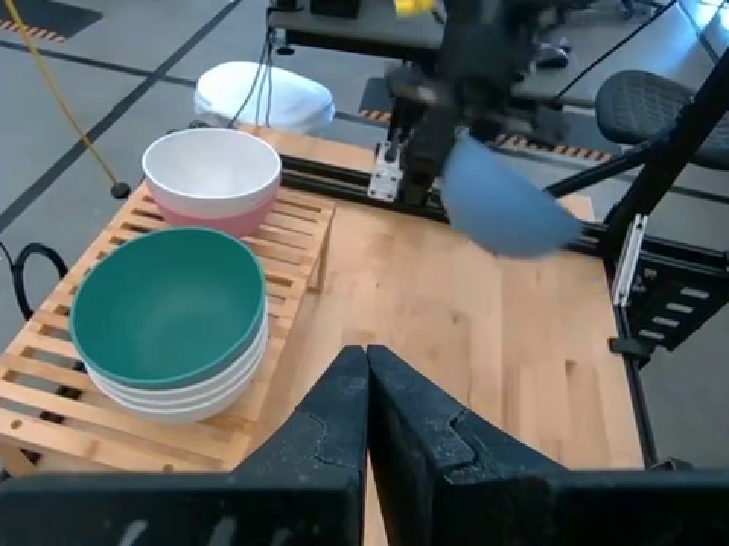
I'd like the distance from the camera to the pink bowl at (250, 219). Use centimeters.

Approximately 53.9 centimeters.

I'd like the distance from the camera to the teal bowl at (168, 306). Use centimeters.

Approximately 43.8 centimeters.

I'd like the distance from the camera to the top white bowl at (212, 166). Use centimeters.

Approximately 60.3 centimeters.

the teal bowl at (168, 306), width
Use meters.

Something like 0.147 meters.

